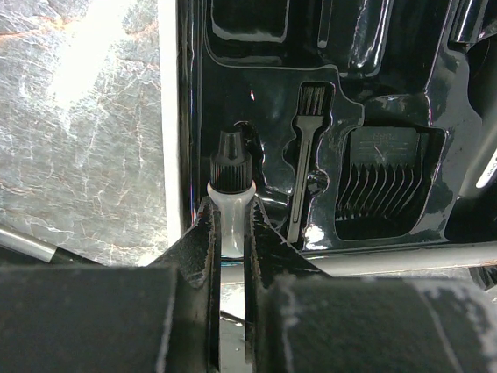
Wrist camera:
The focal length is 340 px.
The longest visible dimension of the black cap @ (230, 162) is 2.4 cm.
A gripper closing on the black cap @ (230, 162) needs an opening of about 1.5 cm.
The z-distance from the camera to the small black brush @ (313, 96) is 14.6 cm.
